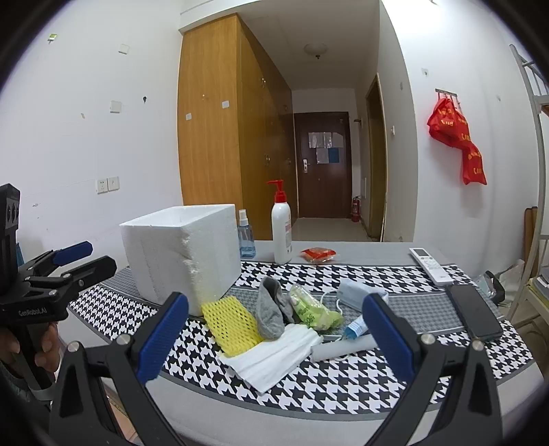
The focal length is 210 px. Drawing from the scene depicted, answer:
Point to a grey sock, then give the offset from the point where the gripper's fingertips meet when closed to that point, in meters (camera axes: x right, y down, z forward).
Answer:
[271, 309], offset (-0.006, 0.070, 0.154)

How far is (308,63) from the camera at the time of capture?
226.1cm

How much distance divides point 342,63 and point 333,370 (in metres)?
3.382

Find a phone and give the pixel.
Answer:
(475, 310)

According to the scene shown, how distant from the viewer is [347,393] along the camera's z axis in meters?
0.173

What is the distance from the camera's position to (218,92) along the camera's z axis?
4.476 feet

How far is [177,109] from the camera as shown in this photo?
148.6 cm

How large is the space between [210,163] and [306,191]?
2.631 metres

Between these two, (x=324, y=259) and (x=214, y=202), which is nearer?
(x=324, y=259)

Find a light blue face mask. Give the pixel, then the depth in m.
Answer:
[357,292], 0.310 m

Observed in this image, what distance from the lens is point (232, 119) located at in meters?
1.415

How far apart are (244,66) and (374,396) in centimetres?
209.3

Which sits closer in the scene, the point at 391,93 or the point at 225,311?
the point at 225,311

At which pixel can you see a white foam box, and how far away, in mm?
(182,254), 289 mm

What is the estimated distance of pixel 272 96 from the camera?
222.2cm

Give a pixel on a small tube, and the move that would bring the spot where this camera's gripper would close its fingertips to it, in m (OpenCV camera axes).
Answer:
(357, 328), offset (0.104, 0.084, 0.104)

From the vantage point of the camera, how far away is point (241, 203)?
1.606 metres

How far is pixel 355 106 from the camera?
3.191m

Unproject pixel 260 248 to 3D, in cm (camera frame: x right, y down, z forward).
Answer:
(-4.2, 4.5, 61.8)

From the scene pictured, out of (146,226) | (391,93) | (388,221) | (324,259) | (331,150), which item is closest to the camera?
(146,226)

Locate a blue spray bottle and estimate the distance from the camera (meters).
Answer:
(245, 237), 0.550 meters

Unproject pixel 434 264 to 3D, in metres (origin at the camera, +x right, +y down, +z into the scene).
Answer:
(0.371, 0.072, 0.382)

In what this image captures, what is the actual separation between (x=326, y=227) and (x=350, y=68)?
8.666 feet
